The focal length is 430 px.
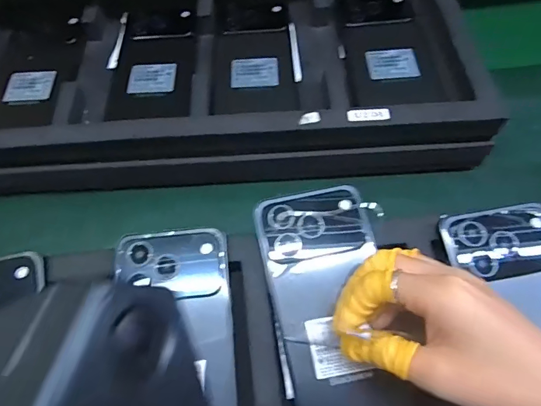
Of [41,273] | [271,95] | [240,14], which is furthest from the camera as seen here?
[240,14]

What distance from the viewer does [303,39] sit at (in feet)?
1.382

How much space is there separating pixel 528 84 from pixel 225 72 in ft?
1.042

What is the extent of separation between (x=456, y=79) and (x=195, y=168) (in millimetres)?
241

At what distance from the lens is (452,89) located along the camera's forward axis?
36.8cm

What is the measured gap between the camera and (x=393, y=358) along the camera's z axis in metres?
0.228

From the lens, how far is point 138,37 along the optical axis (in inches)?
16.34

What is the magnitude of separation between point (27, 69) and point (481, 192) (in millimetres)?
435

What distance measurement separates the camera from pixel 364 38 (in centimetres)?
41.7

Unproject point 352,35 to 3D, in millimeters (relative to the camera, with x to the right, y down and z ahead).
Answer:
(79, -163, 420)

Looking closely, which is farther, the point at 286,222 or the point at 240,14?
the point at 240,14

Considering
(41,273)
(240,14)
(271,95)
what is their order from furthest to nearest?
1. (240,14)
2. (271,95)
3. (41,273)

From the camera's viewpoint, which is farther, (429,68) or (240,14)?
(240,14)

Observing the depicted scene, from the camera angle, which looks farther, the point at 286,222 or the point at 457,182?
the point at 457,182

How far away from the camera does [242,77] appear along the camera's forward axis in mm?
385

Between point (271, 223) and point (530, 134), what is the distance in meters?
0.303

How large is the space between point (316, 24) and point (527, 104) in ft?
0.770

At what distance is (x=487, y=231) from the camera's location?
0.298m

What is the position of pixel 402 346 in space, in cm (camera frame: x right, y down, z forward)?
(6.9, 7.5, 23.0)

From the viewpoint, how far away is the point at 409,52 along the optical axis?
397 millimetres

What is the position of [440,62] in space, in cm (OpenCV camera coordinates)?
(15.0, -12.5, 38.8)

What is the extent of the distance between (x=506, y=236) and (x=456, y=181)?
109mm

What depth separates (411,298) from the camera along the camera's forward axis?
0.227 m
